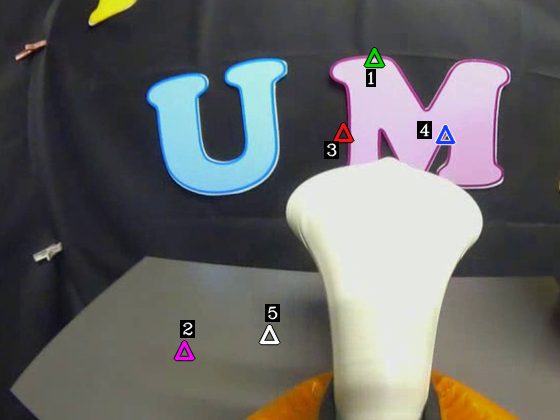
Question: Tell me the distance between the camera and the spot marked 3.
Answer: 64.2 centimeters.

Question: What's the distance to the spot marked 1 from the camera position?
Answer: 56.1 centimeters.

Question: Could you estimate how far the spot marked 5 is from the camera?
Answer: 28.0 centimeters.

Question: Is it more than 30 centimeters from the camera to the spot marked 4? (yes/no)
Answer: Yes.

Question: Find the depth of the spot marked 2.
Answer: 27.5 centimeters.

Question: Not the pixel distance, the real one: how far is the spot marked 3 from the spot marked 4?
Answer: 20.5 centimeters.

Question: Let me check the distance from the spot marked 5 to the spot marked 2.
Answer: 8.4 centimeters.

